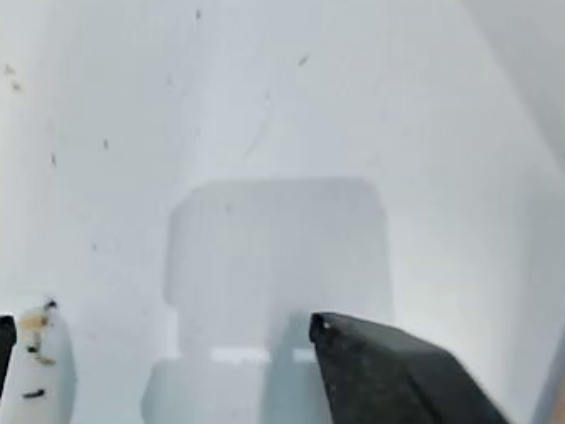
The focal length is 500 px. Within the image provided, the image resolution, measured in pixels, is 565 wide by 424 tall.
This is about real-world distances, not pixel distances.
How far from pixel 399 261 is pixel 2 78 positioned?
0.109m

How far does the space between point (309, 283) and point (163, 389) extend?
0.121 feet

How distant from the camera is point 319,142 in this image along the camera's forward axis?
121mm

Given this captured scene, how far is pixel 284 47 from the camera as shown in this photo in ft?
0.440

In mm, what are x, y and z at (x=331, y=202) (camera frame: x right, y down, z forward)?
(10, -2, 114)

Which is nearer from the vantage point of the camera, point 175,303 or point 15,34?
point 175,303

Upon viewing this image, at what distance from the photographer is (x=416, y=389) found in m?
0.068

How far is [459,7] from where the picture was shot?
0.140m

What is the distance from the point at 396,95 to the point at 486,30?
0.027 meters

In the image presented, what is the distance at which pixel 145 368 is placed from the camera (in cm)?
9.6

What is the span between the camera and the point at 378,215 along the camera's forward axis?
113 millimetres

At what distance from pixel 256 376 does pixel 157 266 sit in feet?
0.104

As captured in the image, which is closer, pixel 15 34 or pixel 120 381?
pixel 120 381

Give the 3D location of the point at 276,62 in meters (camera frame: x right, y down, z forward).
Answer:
(-0.002, -0.035, 0.132)

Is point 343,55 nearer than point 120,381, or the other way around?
point 120,381

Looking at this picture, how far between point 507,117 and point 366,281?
49 mm

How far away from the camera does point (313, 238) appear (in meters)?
0.110

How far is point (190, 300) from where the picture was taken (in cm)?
10.2

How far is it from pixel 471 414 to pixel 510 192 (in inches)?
2.54

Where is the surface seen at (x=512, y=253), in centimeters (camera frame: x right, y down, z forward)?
(4.4, 0.9, 11.0)

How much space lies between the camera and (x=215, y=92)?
126 mm
